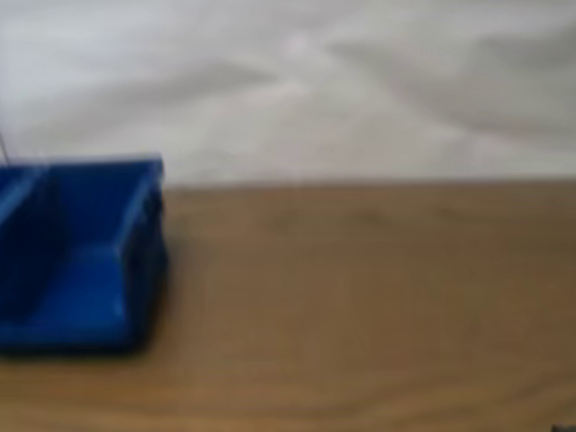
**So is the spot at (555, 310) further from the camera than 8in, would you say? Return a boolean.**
True

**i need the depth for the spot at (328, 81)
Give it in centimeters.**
52.6cm

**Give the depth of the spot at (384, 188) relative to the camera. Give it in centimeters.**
61.9cm

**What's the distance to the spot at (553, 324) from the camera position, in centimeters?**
40.6cm

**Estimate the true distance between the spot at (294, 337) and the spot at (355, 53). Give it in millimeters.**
257mm

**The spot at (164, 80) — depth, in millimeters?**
529mm

